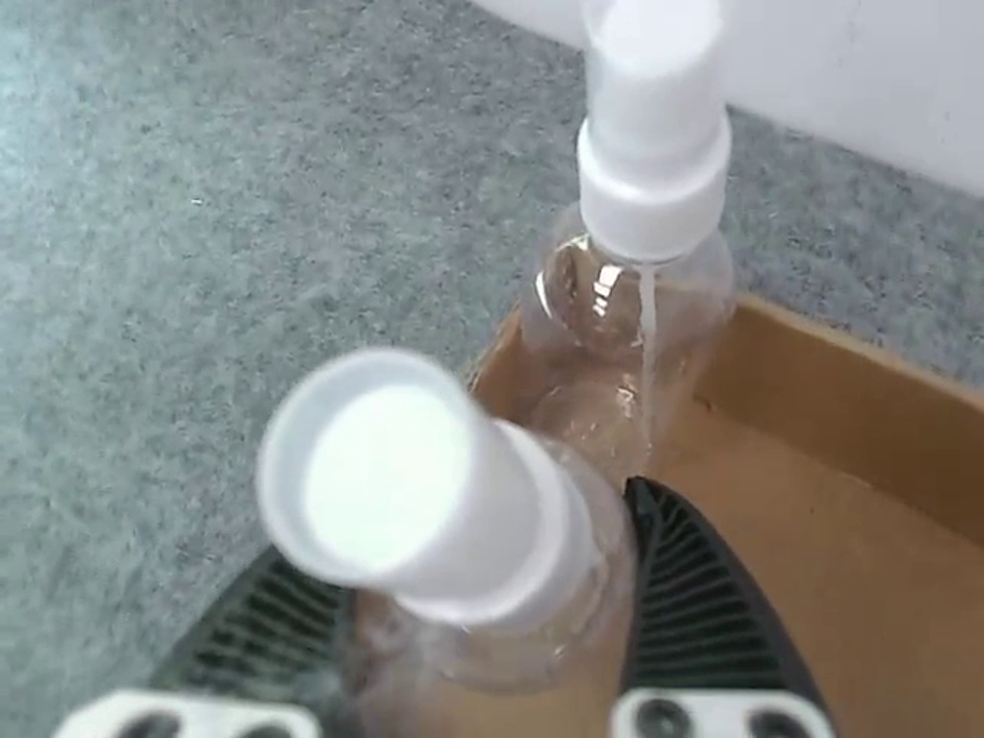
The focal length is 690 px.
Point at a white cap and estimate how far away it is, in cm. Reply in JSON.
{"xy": [654, 142], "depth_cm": 9.3}
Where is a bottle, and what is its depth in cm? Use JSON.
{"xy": [631, 295], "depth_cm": 12.6}
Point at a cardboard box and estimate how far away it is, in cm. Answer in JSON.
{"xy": [832, 457], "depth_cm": 20.6}
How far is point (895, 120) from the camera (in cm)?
26.2
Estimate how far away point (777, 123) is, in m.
0.287
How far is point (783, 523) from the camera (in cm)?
20.3
